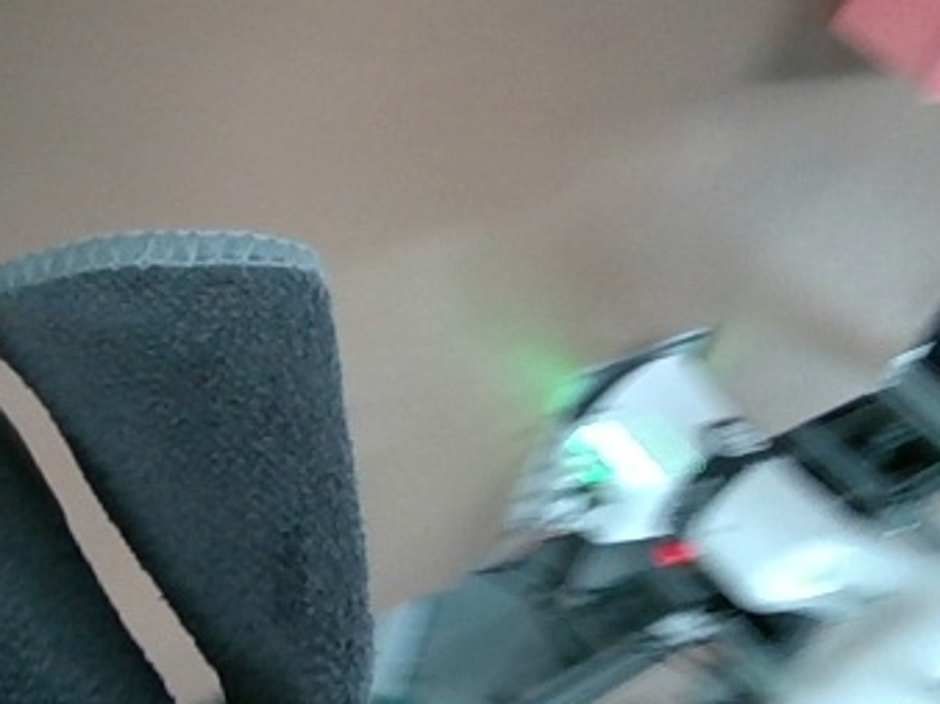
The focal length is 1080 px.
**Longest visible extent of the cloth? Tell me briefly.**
Tip to tip, the cloth measures about 69 mm.

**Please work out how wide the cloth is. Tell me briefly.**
Edge to edge, the cloth spans 38 mm.

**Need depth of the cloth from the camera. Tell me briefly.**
Relative to the camera, the cloth sits at a depth of 151 mm.

